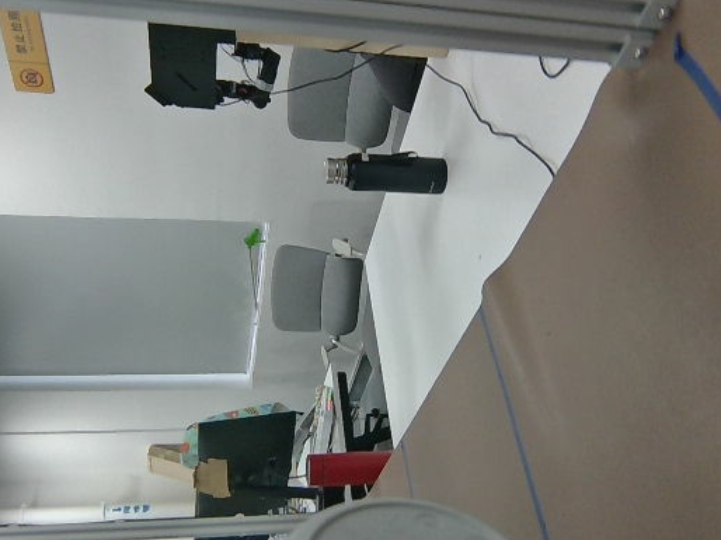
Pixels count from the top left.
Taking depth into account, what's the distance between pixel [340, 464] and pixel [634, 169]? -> ~0.95 meters
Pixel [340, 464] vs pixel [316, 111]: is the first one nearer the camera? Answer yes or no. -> yes
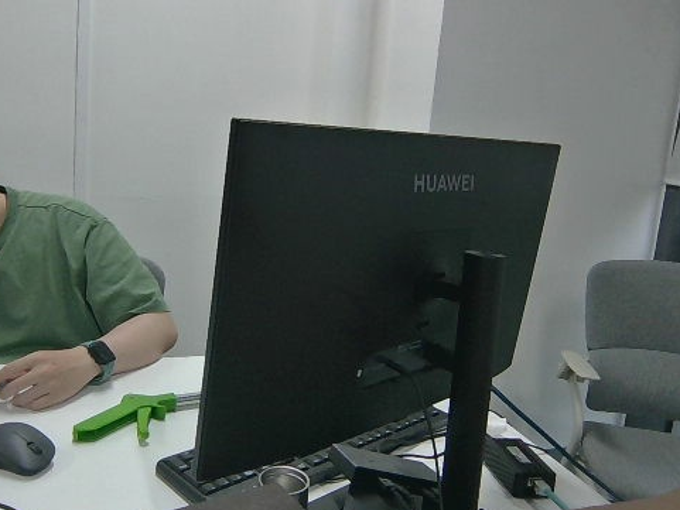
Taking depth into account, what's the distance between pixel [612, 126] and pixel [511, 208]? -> ~1.54 meters
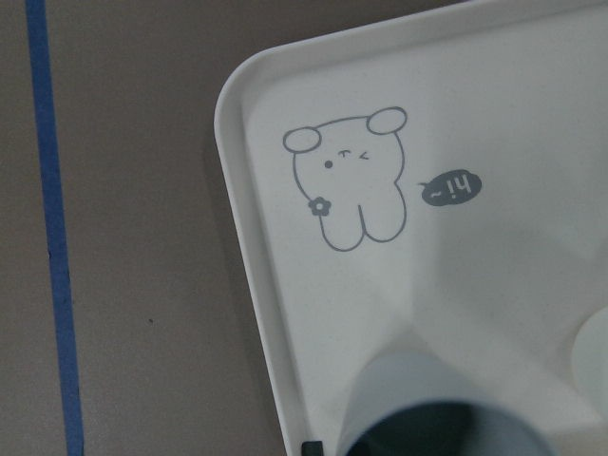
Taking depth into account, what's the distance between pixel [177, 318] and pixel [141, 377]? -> ~0.04 meters
